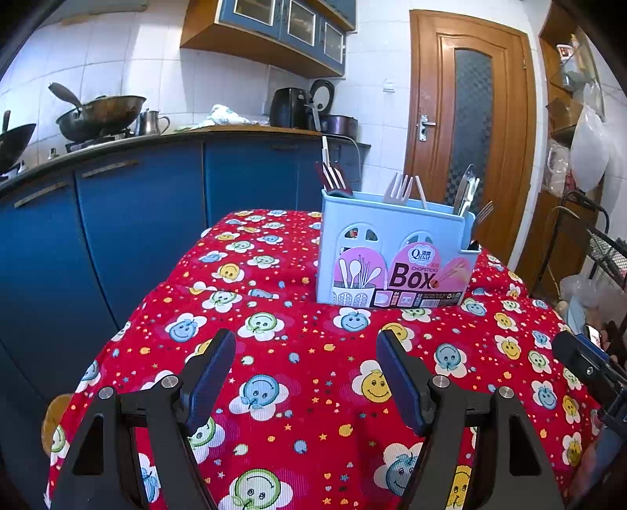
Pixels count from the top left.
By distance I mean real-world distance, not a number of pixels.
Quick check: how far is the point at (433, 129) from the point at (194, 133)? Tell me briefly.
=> About 53.9 inches, straight-line.
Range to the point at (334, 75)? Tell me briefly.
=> Estimated at 52.0 inches.
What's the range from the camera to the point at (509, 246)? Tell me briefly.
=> Somewhere near 46.0 inches.
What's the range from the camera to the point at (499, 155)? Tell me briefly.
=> Approximately 39.8 inches.
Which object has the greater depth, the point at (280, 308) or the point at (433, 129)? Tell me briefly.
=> Farther: the point at (433, 129)
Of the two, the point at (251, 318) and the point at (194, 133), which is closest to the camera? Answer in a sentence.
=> It looks like the point at (251, 318) is nearer.
